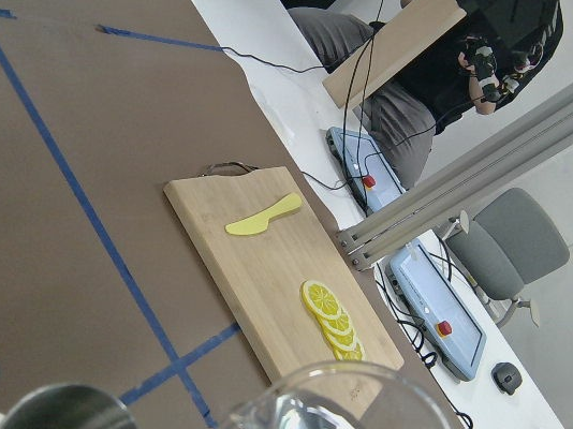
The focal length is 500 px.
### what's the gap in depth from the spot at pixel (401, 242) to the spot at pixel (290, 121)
16.3 inches

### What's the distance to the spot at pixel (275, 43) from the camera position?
51.4 inches

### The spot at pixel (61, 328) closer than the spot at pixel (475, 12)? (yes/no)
Yes

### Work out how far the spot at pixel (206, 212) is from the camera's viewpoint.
21.7 inches

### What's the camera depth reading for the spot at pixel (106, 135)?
21.0 inches

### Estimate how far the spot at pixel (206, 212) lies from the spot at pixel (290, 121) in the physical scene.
23.9 inches

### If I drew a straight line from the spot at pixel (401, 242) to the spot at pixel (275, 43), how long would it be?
31.6 inches

